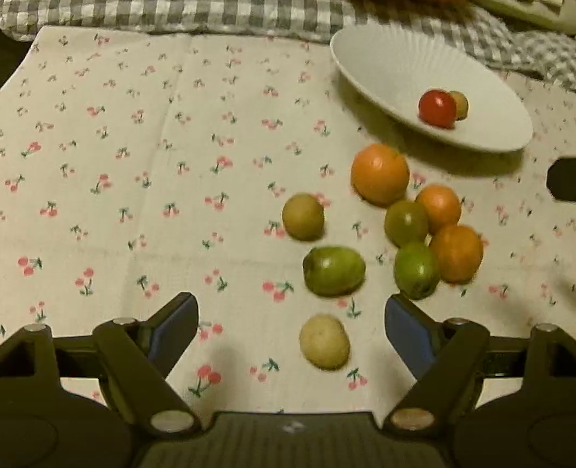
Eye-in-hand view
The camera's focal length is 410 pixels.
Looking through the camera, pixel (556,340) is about 8.0 cm away.
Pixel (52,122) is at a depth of 28.3 cm.
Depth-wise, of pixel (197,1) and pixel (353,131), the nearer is pixel (353,131).
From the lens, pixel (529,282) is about 25.1 cm away.
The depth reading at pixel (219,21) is 39.2 cm.
